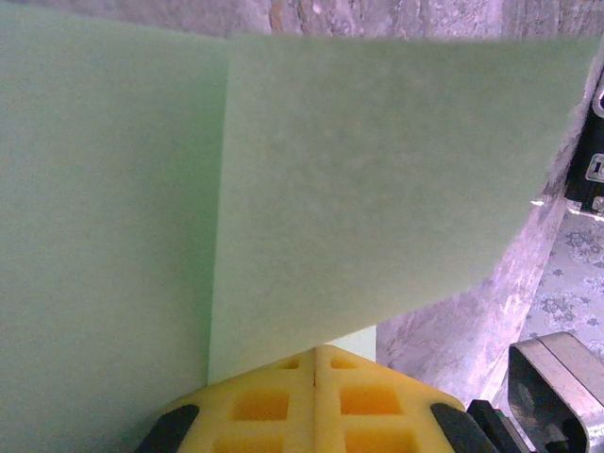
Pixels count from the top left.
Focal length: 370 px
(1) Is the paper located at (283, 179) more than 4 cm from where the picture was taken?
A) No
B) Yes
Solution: B
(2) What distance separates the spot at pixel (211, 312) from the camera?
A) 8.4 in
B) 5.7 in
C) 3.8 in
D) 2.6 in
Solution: D
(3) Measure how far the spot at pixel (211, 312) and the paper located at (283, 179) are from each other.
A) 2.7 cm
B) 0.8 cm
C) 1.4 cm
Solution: A
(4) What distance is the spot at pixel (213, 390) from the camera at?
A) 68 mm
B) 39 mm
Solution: A
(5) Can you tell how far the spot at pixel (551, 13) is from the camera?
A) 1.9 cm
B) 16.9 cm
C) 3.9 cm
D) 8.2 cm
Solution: B
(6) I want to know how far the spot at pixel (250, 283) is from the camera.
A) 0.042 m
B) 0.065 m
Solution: B
